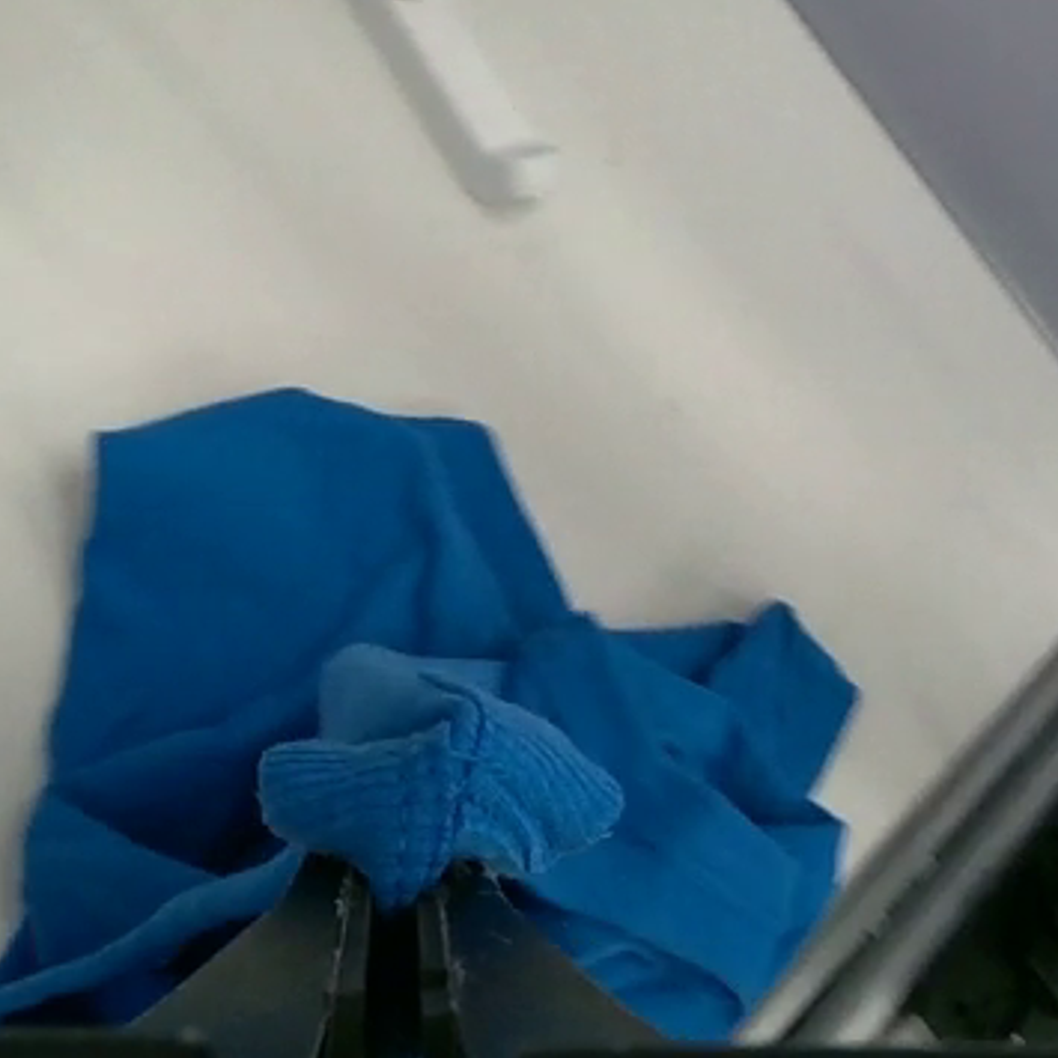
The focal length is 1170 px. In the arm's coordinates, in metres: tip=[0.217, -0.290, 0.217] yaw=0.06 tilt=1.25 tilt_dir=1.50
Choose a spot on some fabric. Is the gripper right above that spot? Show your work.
Fabric: at (248, 549)
Spot straight below the gripper: (407, 844)
Gap right in the image ~ 0.016 m (as if seen from straight overhead; perspective puts the point's pixel left of the landing spot)
Gap up in the image ~ 0.130 m
Image right, in the arm's axes = (cos(yaw), sin(yaw)) = (cos(0.06), sin(0.06)) = (0.998, 0.060)
Image up, in the arm's axes = (-sin(yaw), cos(yaw)) = (-0.060, 0.998)
Move = gap right * image right + gap up * image up = 0.016 * (0.998, 0.060) + 0.130 * (-0.060, 0.998) = (0.008, 0.131) m
Target = tip + move = (0.217, -0.290) + (0.008, 0.131) = (0.225, -0.159) m
Distance to move = sqrt(0.008**2 + 0.131**2) = 0.131 m
Lined up (within 0.02 m)? 0.131 >= 0.02, so no
